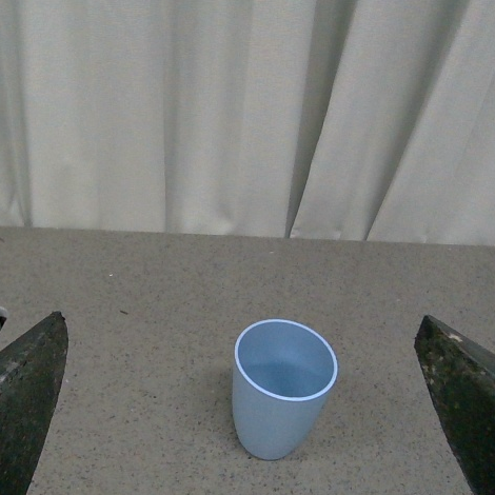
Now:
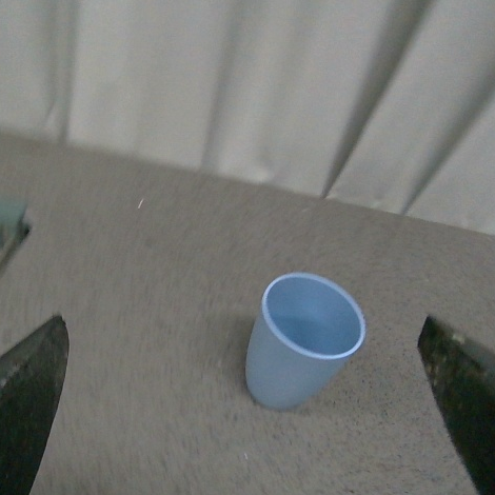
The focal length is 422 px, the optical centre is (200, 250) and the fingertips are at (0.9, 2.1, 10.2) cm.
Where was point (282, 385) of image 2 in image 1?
[272, 434]
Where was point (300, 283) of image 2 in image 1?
[269, 329]
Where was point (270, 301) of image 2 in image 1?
[242, 353]
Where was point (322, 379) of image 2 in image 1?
[309, 421]
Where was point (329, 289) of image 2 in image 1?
[298, 329]
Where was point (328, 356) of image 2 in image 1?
[308, 397]
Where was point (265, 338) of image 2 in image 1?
[245, 390]
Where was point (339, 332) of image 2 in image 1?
[315, 370]
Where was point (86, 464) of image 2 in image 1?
out of view
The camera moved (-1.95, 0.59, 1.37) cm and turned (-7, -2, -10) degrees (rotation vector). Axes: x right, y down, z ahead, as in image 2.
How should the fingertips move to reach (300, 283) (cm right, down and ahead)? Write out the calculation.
In image 1: (269, 329)
Lens distortion: small
With the camera's turn undone = (269, 329) rotated by (7, 2, 10) degrees = (273, 289)
Parallax in x = 273 - 300 = -27 px
Pixels from centre = 273 - 200 = 73 px
Depth = (focal length * move right - pixels from centre * move ahead) / parallax = (422 * (-1.95) - 73 * 1.37) / (-27) = (-822.9 - 100.01) / (-27) = -922.91 / (-27) = 34.2 cm
Right of the camera = (x - centre x) * depth / focal length = (300 - 200) * 34.2 / 422 = 8.1 cm
Down from the camera = (y - centre y) * depth / focal length = (283 - 250) * 34.2 / 422 = 2.7 cm
Offset = (right, down, depth) - fingertips = (8.1, 2.7, 34.2) - (0.9, 2.1, 10.2) = (7.2, 0.6, 24.0) cm
If I closed now, would that point be between the fingertips? no
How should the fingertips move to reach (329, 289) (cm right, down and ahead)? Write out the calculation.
In image 1: (298, 329)
Lens distortion: small
With the camera's turn undone = (298, 329) rotated by (7, 2, 10) degrees = (301, 294)
Parallax in x = 301 - 329 = -28 px
Pixels from centre = 301 - 200 = 101 px
Depth = (focal length * move right - pixels from centre * move ahead) / parallax = (422 * (-1.95) - 101 * 1.37) / (-28) = (-822.9 - 138.37) / (-28) = -961.27 / (-28) = 34.3 cm
Right of the camera = (x - centre x) * depth / focal length = (329 - 200) * 34.3 / 422 = 10.5 cm
Down from the camera = (y - centre y) * depth / focal length = (289 - 250) * 34.3 / 422 = 3.2 cm
Offset = (right, down, depth) - fingertips = (10.5, 3.2, 34.3) - (0.9, 2.1, 10.2) = (9.6, 1.1, 24.1) cm
If I closed now, would that point be between the fingertips? no
